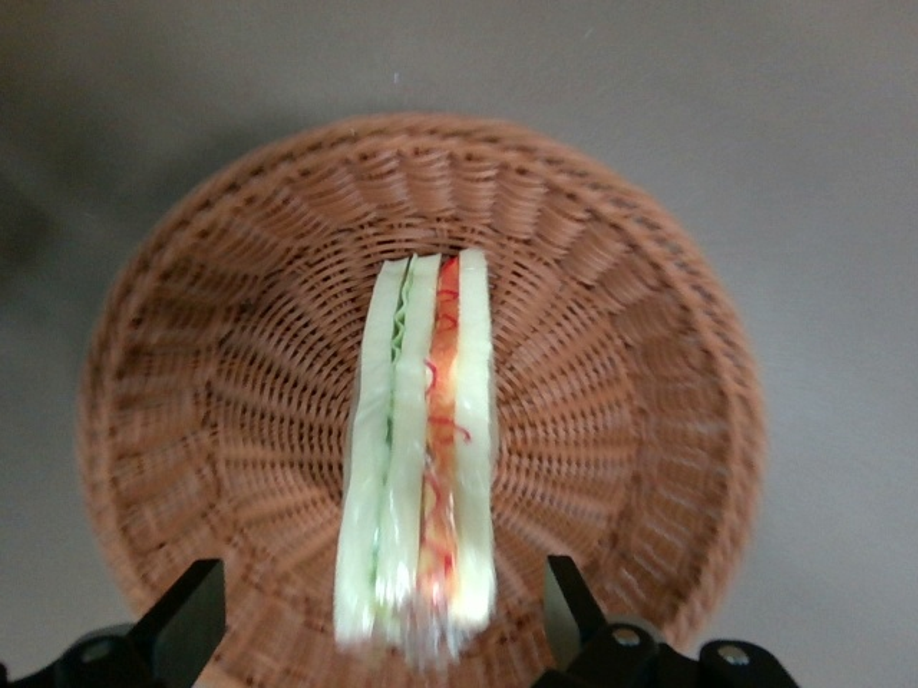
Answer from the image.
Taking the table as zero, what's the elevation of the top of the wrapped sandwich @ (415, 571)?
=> Around 12.0 centimetres.
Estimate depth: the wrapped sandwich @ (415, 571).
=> Around 18.6 centimetres.
